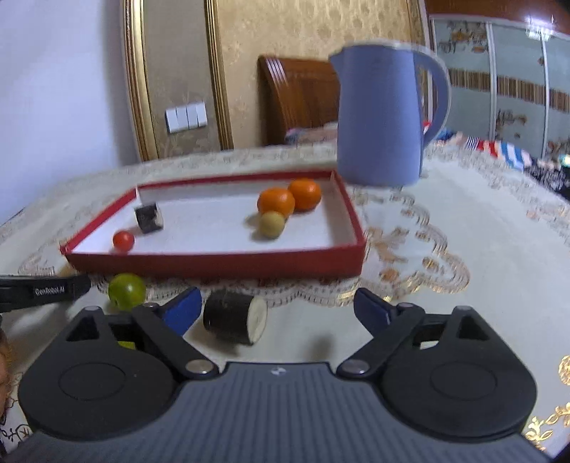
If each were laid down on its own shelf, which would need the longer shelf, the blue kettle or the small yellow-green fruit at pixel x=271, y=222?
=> the blue kettle
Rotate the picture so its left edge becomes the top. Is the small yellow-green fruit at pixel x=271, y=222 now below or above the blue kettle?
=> above
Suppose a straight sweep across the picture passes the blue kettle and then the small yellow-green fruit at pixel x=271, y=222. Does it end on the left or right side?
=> left
